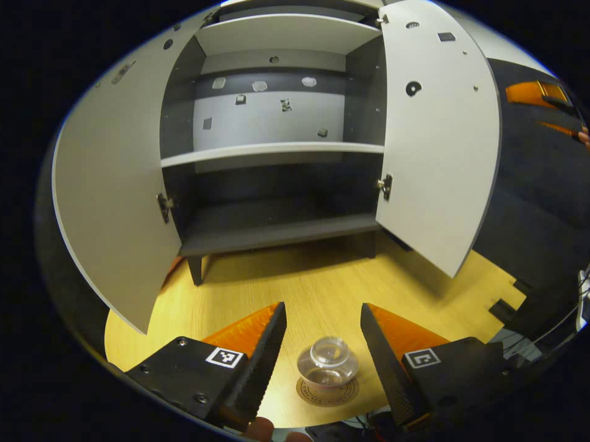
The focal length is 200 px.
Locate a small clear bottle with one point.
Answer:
(327, 362)

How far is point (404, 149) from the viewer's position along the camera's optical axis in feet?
0.944

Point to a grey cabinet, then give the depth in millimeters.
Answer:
(278,147), 315 millimeters

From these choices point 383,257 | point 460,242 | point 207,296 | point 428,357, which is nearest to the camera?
point 428,357

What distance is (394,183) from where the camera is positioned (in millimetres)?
329

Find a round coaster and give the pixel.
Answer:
(327, 391)

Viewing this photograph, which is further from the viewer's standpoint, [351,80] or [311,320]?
[351,80]

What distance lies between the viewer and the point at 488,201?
0.496 feet

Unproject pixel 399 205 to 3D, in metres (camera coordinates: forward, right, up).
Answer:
(0.323, 0.190, 0.034)

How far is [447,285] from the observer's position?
1.059 ft

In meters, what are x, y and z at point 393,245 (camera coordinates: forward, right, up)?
(0.491, 0.271, -0.077)

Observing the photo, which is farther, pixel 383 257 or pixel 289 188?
pixel 289 188

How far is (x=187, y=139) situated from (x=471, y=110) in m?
0.620

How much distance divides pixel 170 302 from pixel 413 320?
19.98 inches

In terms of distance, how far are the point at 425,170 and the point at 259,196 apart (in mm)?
449

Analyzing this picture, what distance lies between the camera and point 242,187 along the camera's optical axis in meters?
0.562

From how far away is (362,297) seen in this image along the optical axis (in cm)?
34.3

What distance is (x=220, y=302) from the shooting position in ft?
1.164

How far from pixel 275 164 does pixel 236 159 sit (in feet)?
0.377

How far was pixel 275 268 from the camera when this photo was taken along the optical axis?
446 millimetres
